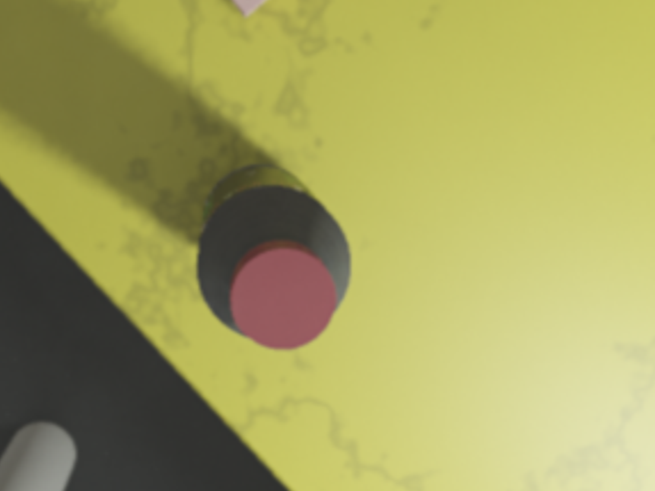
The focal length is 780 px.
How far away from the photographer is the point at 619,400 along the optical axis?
1.317ft

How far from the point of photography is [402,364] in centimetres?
38.4

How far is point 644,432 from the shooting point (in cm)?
40.6

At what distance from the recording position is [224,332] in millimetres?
369

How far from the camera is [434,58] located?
1.176ft

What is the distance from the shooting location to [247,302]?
222 mm

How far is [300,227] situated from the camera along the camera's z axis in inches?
9.70

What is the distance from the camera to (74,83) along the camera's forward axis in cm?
33.8

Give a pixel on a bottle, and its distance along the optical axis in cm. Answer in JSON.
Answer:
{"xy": [277, 272], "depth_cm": 22.2}
